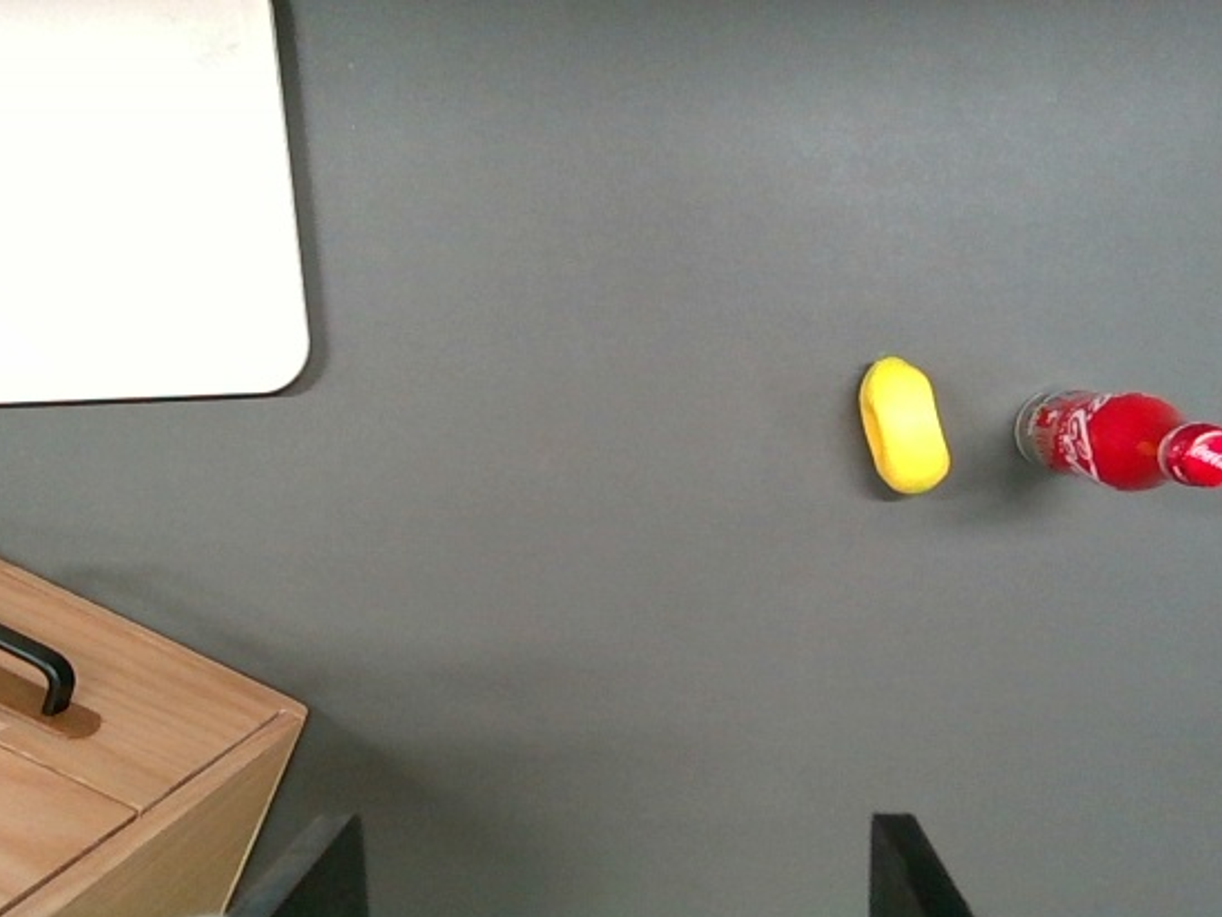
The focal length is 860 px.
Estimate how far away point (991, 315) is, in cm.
54.1
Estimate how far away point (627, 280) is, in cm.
54.8
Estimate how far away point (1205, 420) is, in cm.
54.7
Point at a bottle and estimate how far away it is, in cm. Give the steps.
Pixel: (1124, 440)
Opposite edges: (1127, 490), (1131, 394)
Apparent size = sqrt((1131 - 1127)^2 + (490 - 394)^2) = 96 px
True size: about 4.9 cm
Distance from the camera = focal length * true size / apparent size = 860 * 4.9 / 96 = 43.9 cm
